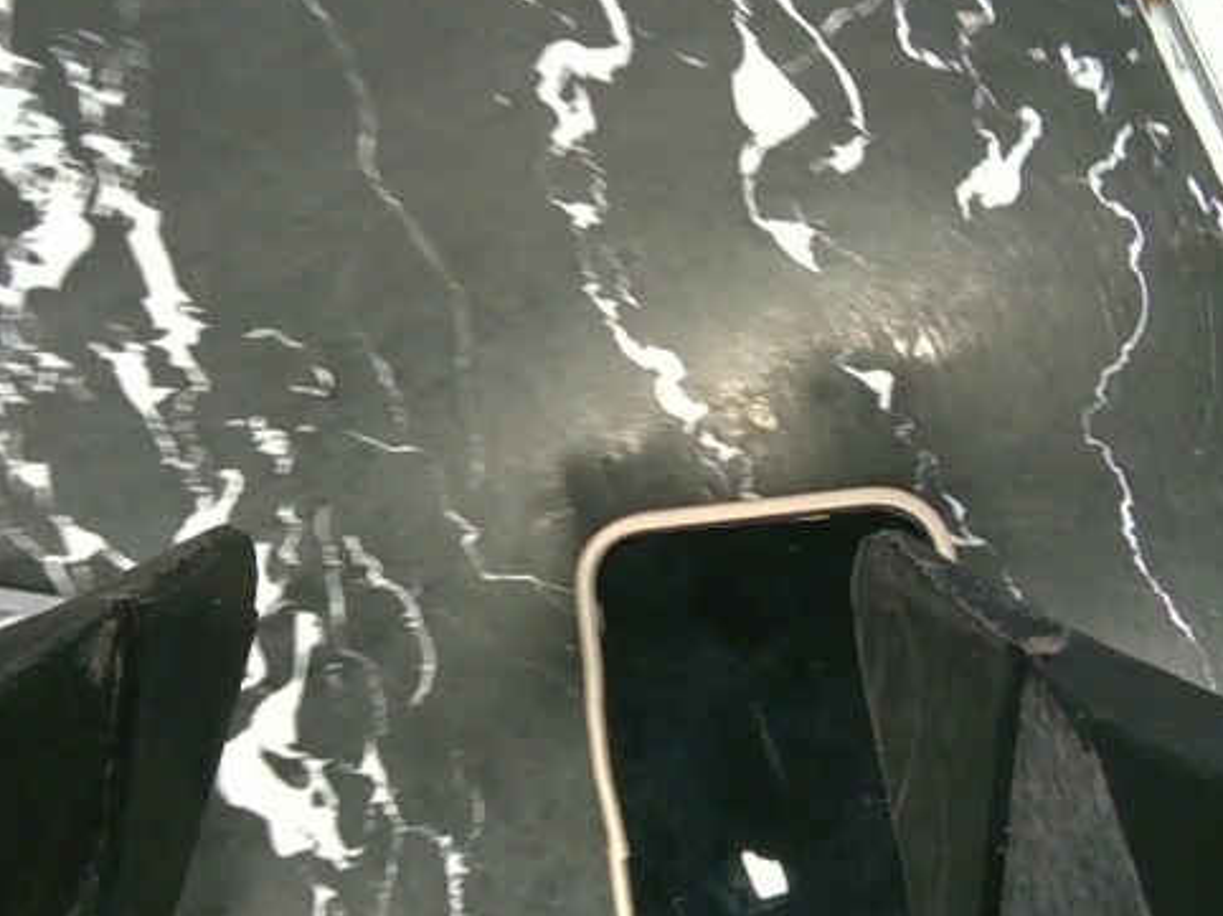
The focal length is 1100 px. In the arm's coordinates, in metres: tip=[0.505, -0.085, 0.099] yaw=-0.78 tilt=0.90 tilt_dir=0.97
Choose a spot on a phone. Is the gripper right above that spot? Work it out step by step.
Phone: pixel (752, 843)
Going straight down, the gripper lands at: (653, 511)
Offset right in the picture: about 0.021 m
Offset up in the picture: about -0.067 m
Picture right, in the arm's axes = (cos(yaw), sin(yaw)) = (cos(-0.78), sin(-0.78)) = (0.711, -0.703)
Picture up, in the arm's axes = (-sin(yaw), cos(yaw)) = (0.703, 0.711)
Move = offset right * picture right + offset up * picture up = 0.021 * (0.711, -0.703) + (-0.067) * (0.703, 0.711) = (-0.032, -0.062) m
Target = tip + move = (0.505, -0.085) + (-0.032, -0.062) = (0.473, -0.147) m
Distance to move = sqrt((-0.032)^2 + (-0.062)^2) = 0.070 m
Lined up (within 0.02 m)? 0.070 >= 0.02, so no
